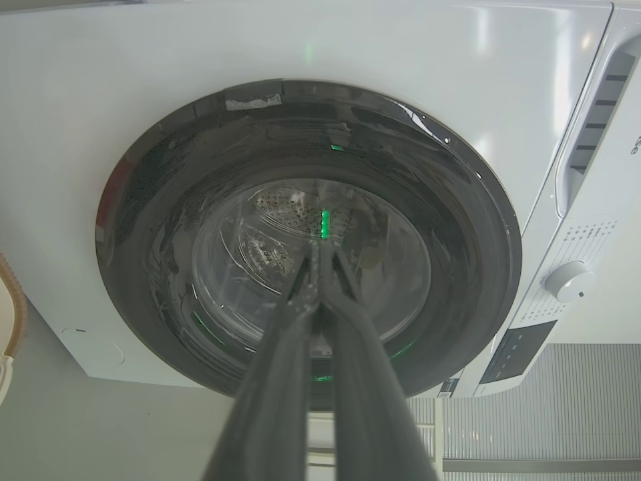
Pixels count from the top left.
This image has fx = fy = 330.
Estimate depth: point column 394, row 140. 28.6 centimetres
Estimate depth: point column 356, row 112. 27.3 centimetres
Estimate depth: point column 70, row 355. 63.3 centimetres
